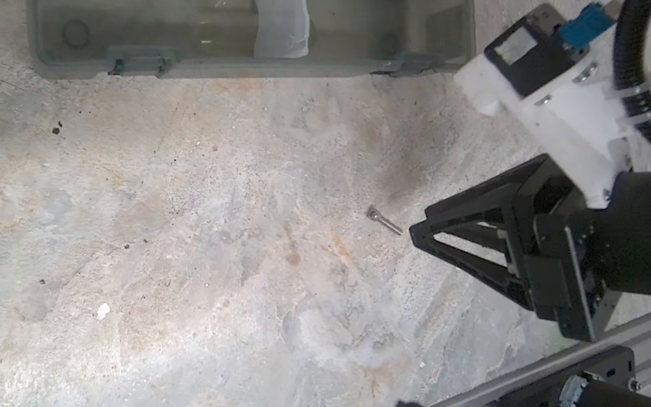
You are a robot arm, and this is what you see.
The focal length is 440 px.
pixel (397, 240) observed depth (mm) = 387
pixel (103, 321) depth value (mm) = 235
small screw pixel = (381, 219)
